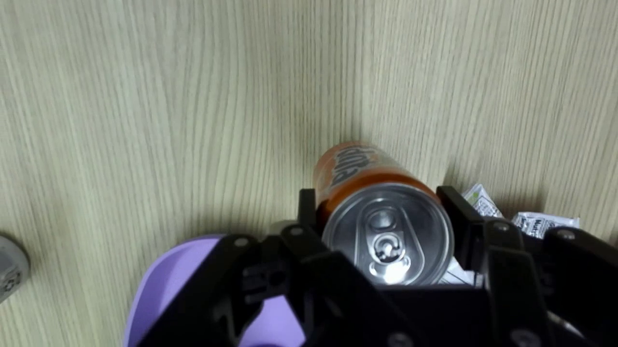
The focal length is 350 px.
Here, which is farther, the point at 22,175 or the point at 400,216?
the point at 22,175

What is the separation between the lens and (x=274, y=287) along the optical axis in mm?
119

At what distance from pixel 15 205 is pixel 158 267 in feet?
0.40

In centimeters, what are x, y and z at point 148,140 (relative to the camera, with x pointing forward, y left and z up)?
(26.3, 12.1, 2.5)

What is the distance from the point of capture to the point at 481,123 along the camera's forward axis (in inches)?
10.30

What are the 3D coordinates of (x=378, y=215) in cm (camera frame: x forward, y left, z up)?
(13.6, -2.6, -1.6)

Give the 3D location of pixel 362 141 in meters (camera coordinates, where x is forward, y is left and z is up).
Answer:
(0.255, -0.037, 0.023)

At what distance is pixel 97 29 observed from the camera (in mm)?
238

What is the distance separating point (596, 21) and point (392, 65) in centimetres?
13.9

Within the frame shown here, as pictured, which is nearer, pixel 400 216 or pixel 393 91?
pixel 400 216

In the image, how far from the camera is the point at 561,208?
0.930 ft

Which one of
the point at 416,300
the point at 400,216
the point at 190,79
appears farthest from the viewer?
the point at 190,79

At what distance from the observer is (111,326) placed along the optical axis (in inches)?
12.40

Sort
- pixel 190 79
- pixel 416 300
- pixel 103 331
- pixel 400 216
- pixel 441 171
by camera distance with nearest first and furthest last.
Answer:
pixel 416 300 < pixel 400 216 < pixel 190 79 < pixel 441 171 < pixel 103 331

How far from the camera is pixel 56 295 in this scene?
303 mm

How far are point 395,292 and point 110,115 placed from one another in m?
0.24

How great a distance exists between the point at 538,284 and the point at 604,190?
0.846 feet

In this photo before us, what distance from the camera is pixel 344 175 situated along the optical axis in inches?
6.05

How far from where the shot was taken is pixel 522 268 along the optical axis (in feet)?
0.31

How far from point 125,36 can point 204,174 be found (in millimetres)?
108

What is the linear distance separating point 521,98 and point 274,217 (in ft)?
0.67

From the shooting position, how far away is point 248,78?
9.82 inches

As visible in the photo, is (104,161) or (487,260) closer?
(487,260)
